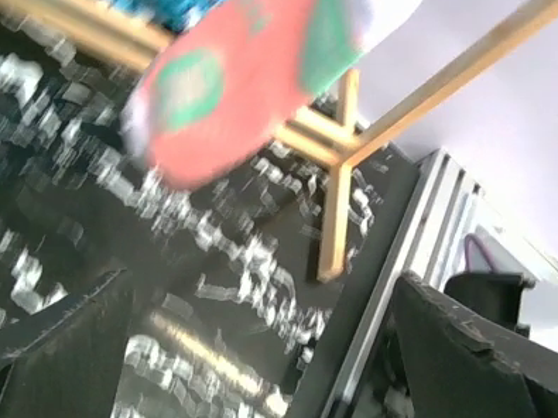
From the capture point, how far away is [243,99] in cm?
27.0

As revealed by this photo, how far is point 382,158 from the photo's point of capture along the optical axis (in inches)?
26.55

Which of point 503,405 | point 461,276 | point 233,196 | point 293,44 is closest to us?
point 503,405

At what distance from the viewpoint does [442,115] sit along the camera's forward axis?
2.323 ft

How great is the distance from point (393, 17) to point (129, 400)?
313 mm

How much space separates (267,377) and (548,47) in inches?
18.05

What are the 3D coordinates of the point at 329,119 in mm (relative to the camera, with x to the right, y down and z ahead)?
(59, -104, 647)

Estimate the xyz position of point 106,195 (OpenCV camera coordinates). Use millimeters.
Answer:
(-142, -11, 453)

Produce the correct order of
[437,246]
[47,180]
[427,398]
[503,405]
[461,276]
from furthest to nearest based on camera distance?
[437,246], [461,276], [47,180], [427,398], [503,405]

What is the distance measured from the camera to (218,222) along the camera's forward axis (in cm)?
50.2

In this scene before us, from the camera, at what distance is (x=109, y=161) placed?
1.533 feet

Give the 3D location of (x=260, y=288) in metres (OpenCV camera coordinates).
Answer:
(-0.017, 0.072, 0.496)

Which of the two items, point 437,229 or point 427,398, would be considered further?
point 437,229

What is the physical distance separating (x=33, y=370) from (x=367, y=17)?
201 mm

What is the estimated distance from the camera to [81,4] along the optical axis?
0.463 m

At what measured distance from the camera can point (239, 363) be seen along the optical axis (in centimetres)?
45.5

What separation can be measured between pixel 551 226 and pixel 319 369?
439 millimetres

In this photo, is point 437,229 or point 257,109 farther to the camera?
point 437,229

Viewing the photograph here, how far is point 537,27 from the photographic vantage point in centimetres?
41.7

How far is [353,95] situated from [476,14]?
158mm

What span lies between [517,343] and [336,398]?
42.2 cm

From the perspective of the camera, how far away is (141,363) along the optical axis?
410 mm
